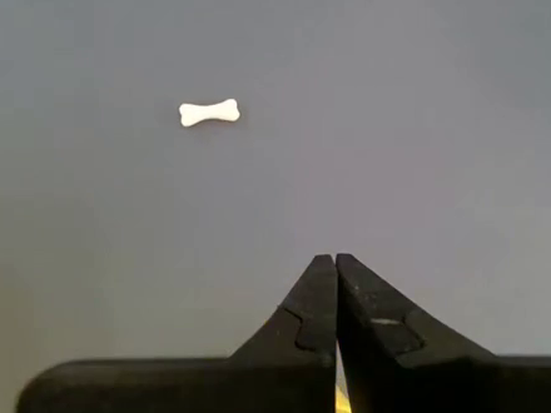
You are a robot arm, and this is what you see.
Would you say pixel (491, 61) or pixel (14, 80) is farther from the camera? Pixel (491, 61)
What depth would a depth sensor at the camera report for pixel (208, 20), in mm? ~179 millimetres
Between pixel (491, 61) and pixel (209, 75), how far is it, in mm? ~143 millimetres
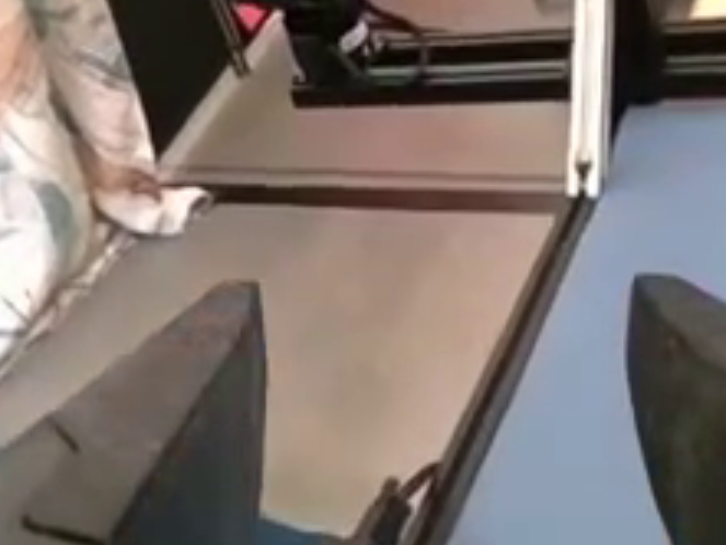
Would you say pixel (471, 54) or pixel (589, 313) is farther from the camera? Pixel (471, 54)
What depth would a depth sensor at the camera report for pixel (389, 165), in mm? ~2336 millimetres
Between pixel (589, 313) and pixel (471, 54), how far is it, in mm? ~306 millimetres
